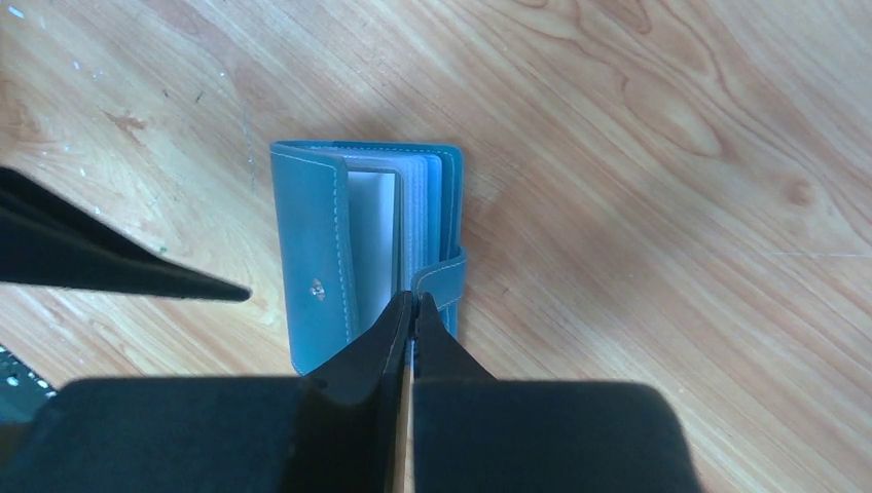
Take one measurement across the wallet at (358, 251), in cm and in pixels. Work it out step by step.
Real size: about 7.1 cm
Opposite edges: (282, 258), (459, 242)
Size in the image = sqrt((459 - 282)^2 + (258 - 242)^2) = 178 px
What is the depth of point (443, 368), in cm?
8.3
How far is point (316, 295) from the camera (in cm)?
17.0
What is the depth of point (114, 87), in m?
0.22
